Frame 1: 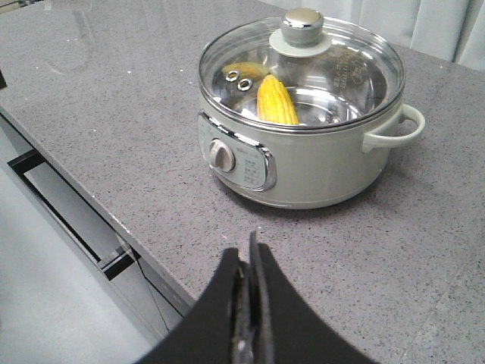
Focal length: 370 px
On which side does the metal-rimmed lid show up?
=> right
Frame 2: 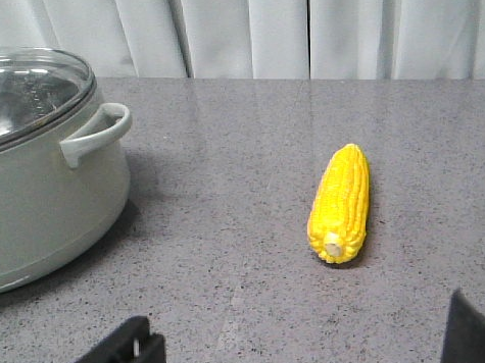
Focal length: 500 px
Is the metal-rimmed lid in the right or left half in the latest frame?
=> left
